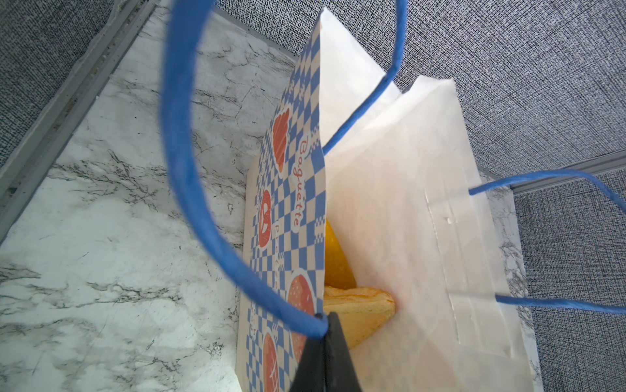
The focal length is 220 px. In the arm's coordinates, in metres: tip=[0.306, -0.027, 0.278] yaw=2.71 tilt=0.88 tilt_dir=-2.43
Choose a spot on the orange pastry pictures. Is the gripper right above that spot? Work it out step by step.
Orange pastry pictures: pixel (281, 139)
Spot straight below the gripper: (317, 325)
Gap right in the image ≈ -0.010 m
Gap up in the image ≈ 0.103 m
Image right, in the arm's axes = (cos(yaw), sin(yaw)) = (cos(2.71), sin(2.71)) = (-0.908, 0.418)
Image up, in the arm's axes = (-sin(yaw), cos(yaw)) = (-0.418, -0.908)
Move = gap right × image right + gap up × image up = -0.010 × (-0.908, 0.418) + 0.103 × (-0.418, -0.908) = (-0.034, -0.098) m
Target = tip + move = (0.306, -0.027) + (-0.034, -0.098) = (0.272, -0.125) m
Length of the move = √((-0.034)² + (-0.098)²) = 0.104 m
Lined up (within 0.02 m)? 0.104 ≥ 0.02, so no
